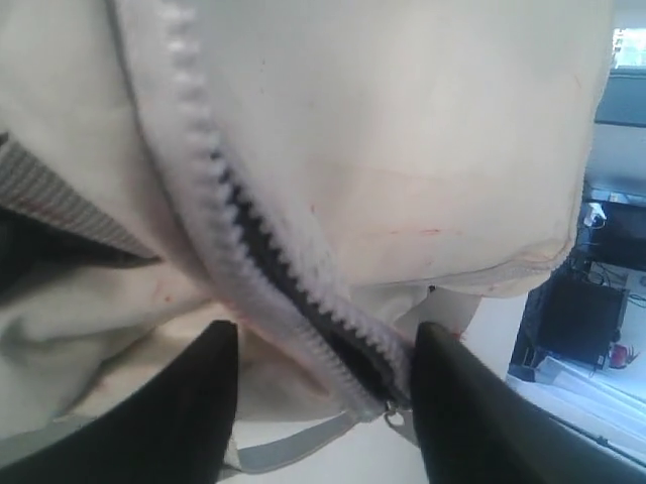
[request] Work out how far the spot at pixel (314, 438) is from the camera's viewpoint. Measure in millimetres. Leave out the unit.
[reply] 355
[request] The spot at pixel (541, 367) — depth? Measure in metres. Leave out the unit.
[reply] 3.173
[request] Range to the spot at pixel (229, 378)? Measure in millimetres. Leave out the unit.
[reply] 105
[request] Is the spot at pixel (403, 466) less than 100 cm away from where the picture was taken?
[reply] Yes.
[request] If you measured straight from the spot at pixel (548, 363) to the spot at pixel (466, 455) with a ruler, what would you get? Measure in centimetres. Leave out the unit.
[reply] 360.4
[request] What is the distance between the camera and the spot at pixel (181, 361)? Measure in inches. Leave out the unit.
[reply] 3.6
